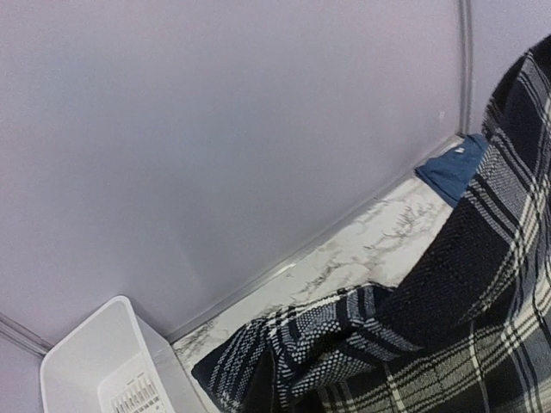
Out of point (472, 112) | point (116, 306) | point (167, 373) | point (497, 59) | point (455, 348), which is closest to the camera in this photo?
point (455, 348)

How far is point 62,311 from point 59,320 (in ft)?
0.099

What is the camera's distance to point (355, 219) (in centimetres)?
63.9

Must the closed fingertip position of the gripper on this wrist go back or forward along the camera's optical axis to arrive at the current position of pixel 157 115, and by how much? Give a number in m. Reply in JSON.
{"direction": "forward", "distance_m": 0.262}

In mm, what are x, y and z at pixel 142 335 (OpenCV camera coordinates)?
(-216, 193, 390)

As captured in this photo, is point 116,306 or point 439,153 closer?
point 116,306

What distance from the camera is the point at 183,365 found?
511mm

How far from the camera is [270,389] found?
67 mm

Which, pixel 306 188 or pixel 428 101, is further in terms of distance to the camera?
pixel 428 101

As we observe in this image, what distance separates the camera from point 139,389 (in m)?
0.471

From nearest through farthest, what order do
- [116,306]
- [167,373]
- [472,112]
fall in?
[167,373]
[116,306]
[472,112]

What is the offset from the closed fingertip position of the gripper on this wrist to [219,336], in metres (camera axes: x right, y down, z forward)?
(-0.123, 0.196, 0.444)

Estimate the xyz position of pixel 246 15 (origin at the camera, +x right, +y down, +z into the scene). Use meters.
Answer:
(-0.047, -0.269, 0.335)

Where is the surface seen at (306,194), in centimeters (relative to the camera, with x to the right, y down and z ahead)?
(4.9, -3.4, 56.6)

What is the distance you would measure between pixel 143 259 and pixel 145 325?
13.4 centimetres

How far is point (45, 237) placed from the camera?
1.133 ft

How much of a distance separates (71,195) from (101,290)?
0.636 feet

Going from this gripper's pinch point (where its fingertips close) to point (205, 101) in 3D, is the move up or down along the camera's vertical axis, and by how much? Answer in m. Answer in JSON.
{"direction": "up", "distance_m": 0.209}

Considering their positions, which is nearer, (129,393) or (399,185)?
(129,393)

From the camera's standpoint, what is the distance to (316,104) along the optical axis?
469mm

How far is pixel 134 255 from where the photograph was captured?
1.463 ft

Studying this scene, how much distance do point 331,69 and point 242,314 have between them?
1.606 ft

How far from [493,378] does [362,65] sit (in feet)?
1.658

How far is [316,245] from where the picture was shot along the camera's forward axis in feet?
2.048

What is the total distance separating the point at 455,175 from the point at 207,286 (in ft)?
2.005

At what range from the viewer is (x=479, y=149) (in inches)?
24.91

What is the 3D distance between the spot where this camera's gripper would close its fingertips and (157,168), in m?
0.370
